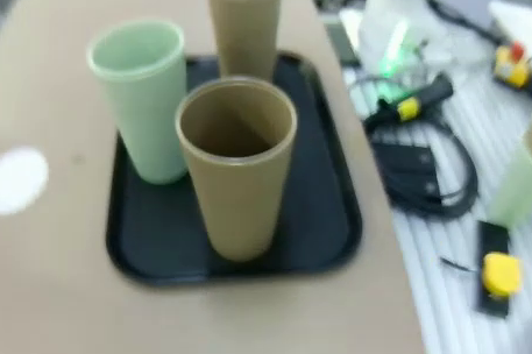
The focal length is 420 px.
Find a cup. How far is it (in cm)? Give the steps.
Location: (235, 121)
Edge pixels: (193, 181), (291, 153)
Size in the image = √((291 - 193)² + (181 - 153)²) = 102 px
True size ≈ 7.6 cm
Distance = focal length · true size / size in the image = 420 · 7.6 / 102 = 31.3 cm
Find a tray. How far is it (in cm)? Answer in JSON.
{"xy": [155, 238], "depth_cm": 43.5}
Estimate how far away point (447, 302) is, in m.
0.520
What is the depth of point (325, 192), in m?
0.449
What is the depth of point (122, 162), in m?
0.482
